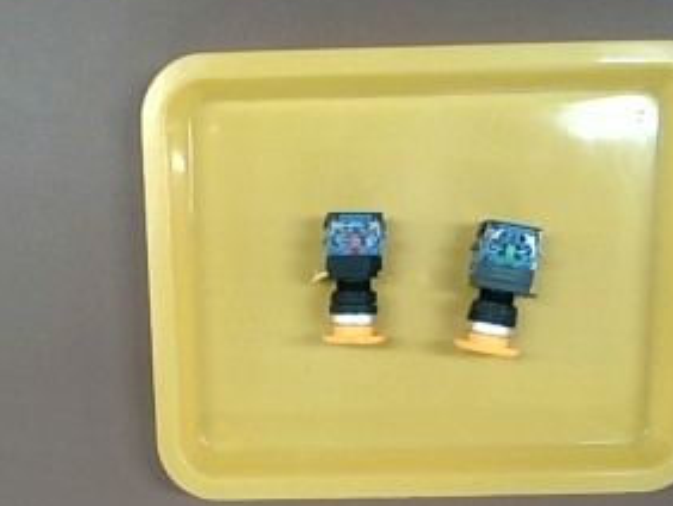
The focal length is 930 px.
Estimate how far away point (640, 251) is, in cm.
56.2
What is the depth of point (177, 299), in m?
0.556
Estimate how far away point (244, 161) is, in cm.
56.0
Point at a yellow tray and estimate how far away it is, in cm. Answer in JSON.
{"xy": [263, 385], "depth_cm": 58.5}
